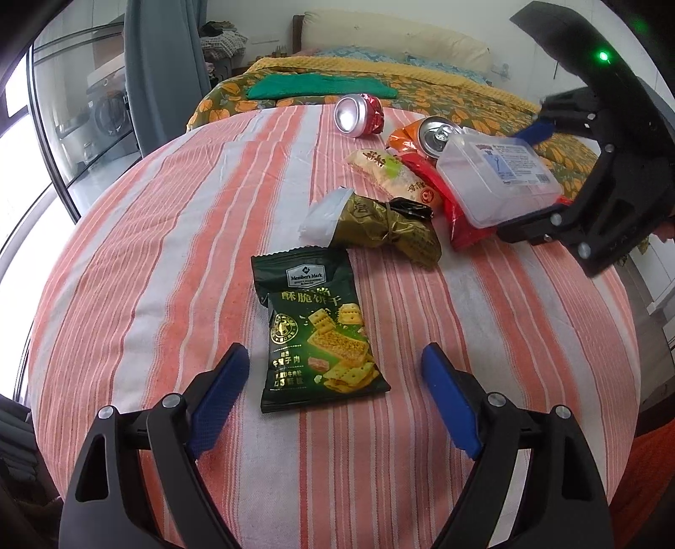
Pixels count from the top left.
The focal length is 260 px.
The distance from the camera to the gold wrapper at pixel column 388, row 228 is 14 cm.
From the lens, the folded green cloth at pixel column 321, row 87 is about 47 cm away.
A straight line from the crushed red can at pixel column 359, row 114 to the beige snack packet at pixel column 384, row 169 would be 13 cm long.
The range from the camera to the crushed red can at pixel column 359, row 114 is 26 cm.
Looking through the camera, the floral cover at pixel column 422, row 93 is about 56 cm away.
